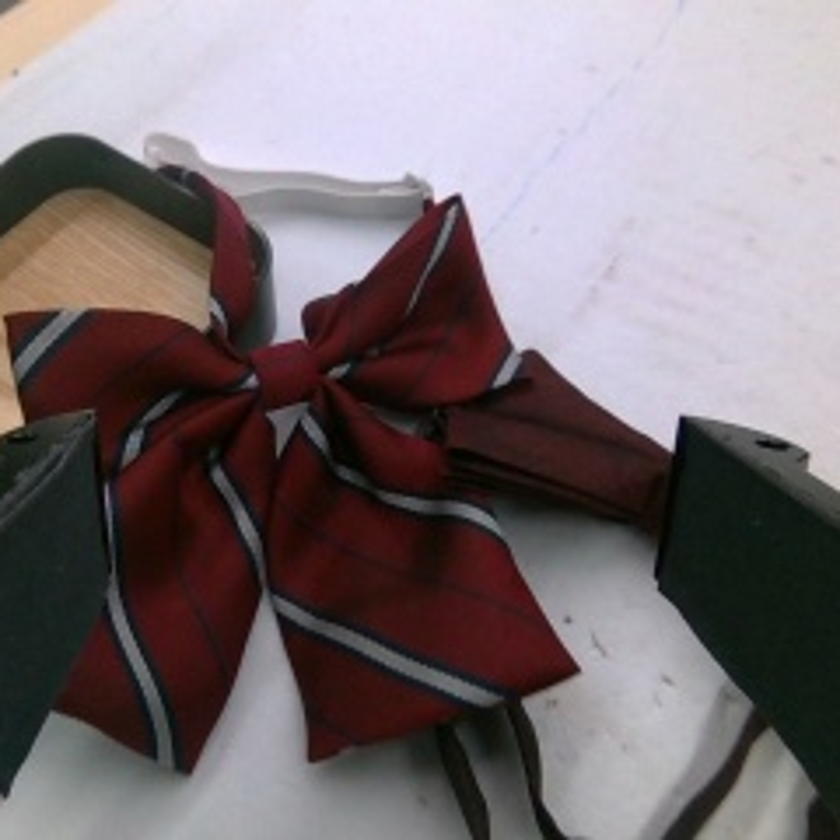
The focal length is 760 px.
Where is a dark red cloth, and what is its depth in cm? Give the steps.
Location: (330, 526)
Edges: (235, 209), (329, 754)
Size in the image = √((329 − 235)² + (754 − 209)²) = 553 px
Actual size ≈ 14.1 cm
Distance from the camera = focal length × actual size / size in the image = 760 × 14.1 / 553 = 19.4 cm
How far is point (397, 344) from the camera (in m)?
0.201
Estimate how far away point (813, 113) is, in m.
0.268
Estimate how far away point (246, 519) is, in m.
0.186
